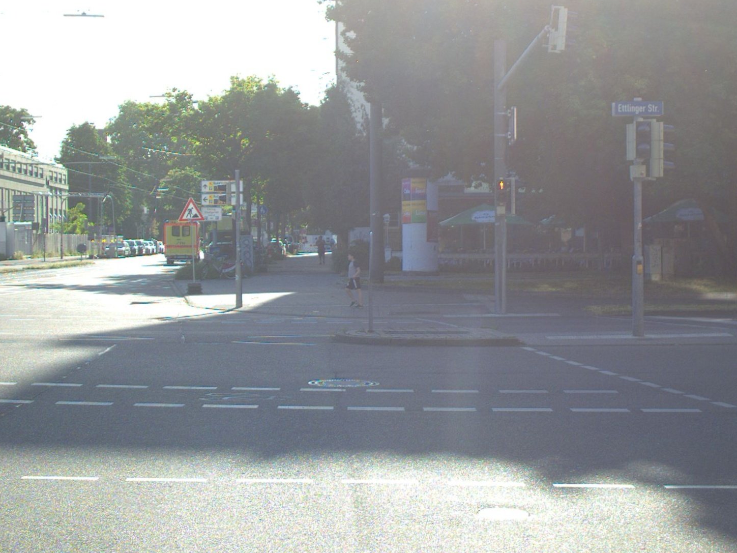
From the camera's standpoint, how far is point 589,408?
660 inches

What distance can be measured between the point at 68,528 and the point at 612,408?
8285 mm

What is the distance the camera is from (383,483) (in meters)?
11.6

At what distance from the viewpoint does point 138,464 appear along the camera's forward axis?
12295 millimetres

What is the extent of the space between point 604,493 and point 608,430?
3.72m

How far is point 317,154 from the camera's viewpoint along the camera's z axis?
75.7m

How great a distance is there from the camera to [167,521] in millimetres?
9841

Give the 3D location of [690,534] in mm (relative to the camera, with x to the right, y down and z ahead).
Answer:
(1798, 1432, 9737)

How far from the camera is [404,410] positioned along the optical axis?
16382 millimetres

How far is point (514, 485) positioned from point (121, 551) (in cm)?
344

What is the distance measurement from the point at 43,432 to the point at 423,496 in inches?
175

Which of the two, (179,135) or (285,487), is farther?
(179,135)

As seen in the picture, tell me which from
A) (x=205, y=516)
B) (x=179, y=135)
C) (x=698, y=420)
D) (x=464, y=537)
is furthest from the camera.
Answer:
(x=179, y=135)

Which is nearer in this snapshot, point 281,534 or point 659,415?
point 281,534

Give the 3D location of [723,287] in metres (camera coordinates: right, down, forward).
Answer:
(9.53, 0.28, 46.85)

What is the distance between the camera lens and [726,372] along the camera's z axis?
67.4 ft

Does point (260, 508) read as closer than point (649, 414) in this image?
Yes

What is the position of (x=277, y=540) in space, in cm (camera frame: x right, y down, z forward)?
(-48, 138, 915)

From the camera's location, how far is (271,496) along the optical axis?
1080cm

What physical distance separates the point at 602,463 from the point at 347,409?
13.4ft

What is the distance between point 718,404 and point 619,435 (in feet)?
9.46

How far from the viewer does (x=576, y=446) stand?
13.8m

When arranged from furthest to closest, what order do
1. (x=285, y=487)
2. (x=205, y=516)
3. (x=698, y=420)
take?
1. (x=698, y=420)
2. (x=285, y=487)
3. (x=205, y=516)
